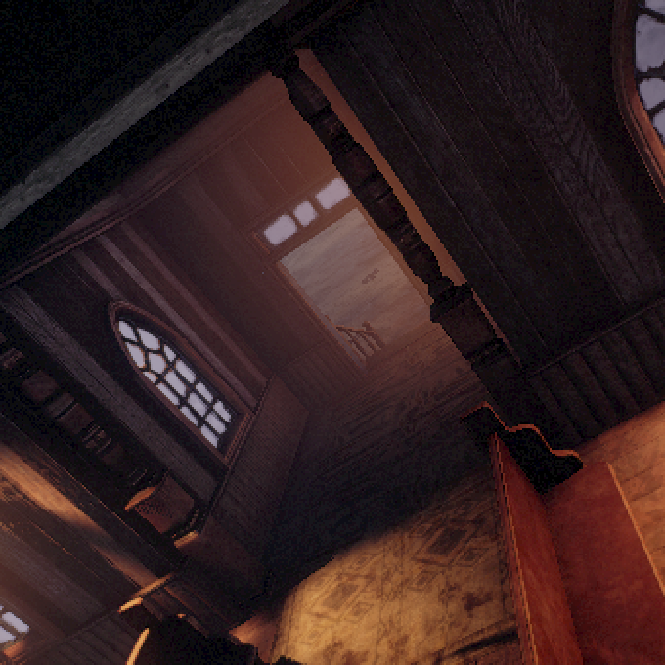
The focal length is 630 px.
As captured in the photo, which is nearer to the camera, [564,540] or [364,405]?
[564,540]

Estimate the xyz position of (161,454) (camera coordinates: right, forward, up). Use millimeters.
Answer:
(-1713, 6943, -1283)

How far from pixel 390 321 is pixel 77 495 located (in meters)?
9.10

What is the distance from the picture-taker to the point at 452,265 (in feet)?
28.5

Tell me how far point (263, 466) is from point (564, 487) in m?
4.87

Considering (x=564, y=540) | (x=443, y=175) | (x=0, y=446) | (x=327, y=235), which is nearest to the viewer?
(x=564, y=540)

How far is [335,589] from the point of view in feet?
18.8

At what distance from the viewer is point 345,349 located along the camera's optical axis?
9.54 metres

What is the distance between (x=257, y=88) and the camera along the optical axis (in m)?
8.15

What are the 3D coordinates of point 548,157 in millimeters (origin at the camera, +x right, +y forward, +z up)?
(1529, 4213, 1231)

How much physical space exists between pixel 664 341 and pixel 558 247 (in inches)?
46.5

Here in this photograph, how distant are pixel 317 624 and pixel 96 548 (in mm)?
2219

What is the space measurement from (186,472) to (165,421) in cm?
62

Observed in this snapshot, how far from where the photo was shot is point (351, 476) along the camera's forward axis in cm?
728

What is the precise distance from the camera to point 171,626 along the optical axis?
512 cm

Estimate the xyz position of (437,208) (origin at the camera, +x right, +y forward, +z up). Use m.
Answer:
(0.78, 4.48, 0.90)

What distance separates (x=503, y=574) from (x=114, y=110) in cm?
421

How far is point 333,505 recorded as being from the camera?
7.00 m

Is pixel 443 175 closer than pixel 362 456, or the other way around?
pixel 443 175

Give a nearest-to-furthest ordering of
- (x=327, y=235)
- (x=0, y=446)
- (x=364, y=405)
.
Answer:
(x=0, y=446) < (x=364, y=405) < (x=327, y=235)

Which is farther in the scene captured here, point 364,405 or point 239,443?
point 364,405

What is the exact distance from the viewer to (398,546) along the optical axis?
5.62 meters

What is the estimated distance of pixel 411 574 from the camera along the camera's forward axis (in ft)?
17.0
